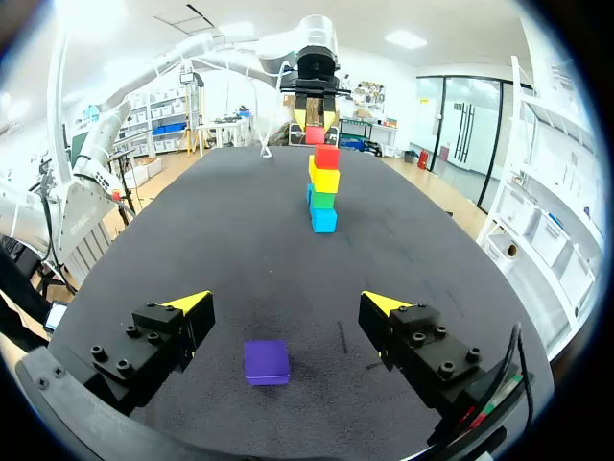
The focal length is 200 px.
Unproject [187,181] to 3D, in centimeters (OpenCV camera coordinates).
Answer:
(-26.6, -10.4, 45.2)

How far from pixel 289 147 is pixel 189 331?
2.571 feet

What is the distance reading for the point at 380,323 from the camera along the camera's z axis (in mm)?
79

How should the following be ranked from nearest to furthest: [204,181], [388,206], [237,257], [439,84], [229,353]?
[229,353]
[237,257]
[388,206]
[204,181]
[439,84]

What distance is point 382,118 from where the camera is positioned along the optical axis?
13.127 feet

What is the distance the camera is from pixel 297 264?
0.793 feet

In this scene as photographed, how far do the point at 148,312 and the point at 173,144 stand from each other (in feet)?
16.437

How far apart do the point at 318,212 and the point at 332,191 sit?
0.037m

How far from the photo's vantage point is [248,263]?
0.783 feet

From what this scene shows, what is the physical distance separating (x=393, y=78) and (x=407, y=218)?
199.87 inches

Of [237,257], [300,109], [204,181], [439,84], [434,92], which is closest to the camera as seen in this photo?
[237,257]

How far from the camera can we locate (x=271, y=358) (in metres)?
0.115

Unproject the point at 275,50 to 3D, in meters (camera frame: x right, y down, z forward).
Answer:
(-0.039, -0.381, 0.324)

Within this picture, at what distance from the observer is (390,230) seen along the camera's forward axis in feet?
1.034

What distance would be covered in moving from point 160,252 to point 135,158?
5.327m

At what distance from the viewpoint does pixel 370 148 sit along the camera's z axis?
4145 millimetres

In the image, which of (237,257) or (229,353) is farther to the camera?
(237,257)

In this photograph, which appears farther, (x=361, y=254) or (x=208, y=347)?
(x=361, y=254)

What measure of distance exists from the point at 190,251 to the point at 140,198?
8.507 feet

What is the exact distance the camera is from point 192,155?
11.833 ft

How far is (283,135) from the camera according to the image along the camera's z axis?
394.9cm

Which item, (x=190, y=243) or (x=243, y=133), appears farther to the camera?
(x=243, y=133)

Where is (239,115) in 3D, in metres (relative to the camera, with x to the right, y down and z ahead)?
(-0.905, -1.797, 2.959)
